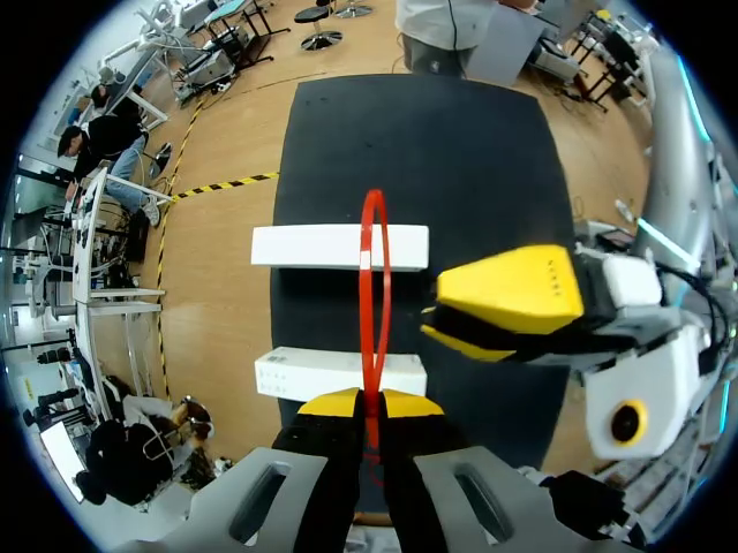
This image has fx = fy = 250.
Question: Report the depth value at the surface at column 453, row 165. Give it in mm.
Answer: 453 millimeters

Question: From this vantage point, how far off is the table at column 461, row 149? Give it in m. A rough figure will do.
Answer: 0.45 meters

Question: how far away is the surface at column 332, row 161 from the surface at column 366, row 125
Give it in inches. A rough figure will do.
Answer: 5 inches

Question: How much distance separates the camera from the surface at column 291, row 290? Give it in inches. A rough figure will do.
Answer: 18 inches

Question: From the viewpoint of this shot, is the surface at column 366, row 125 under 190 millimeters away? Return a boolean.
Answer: false

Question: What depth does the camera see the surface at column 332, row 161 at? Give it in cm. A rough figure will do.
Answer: 47 centimeters

